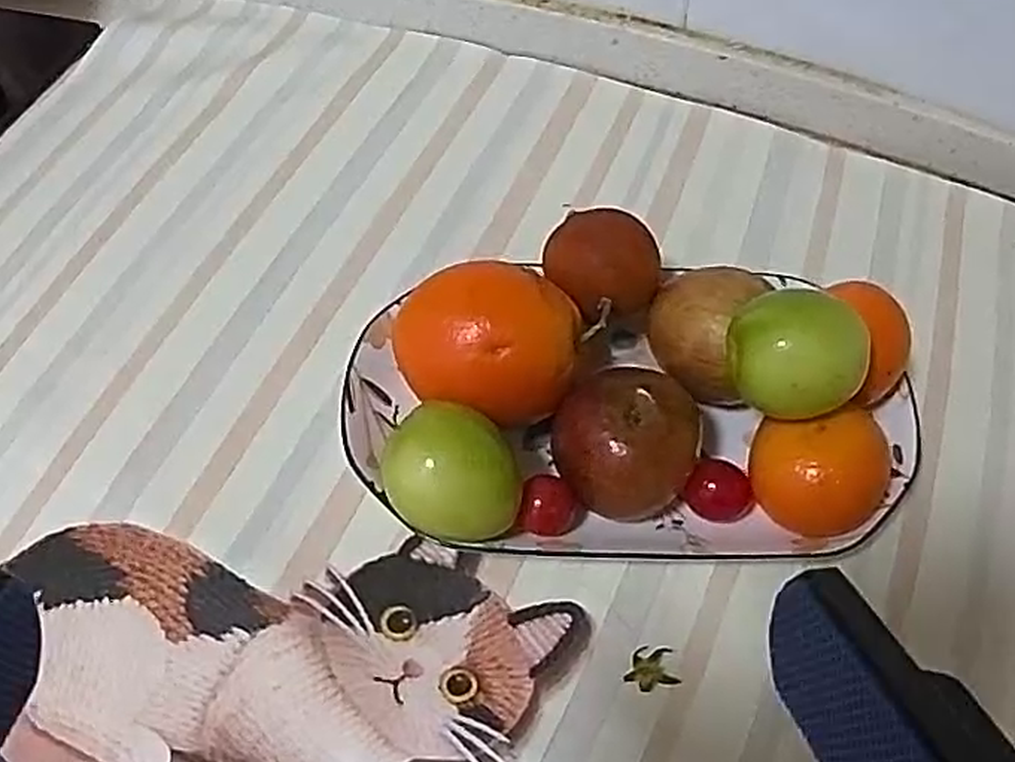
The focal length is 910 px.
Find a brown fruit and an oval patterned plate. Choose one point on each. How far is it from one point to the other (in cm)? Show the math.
Brown fruit: at (629, 425), depth: about 36.1 cm
Oval patterned plate: at (678, 525), depth: about 38.4 cm
Offset in the image plane: about 5.7 cm
Depth offset = 38.4 - 36.1 = 2.3 cm
Straight-line distance = sqrt(offset in the image plane^2 + depth offset^2) = sqrt(5.7^2 + 2.3^2) = 6.1 cm
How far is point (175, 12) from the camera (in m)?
0.692
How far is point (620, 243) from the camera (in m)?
0.411
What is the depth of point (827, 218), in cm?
50.3
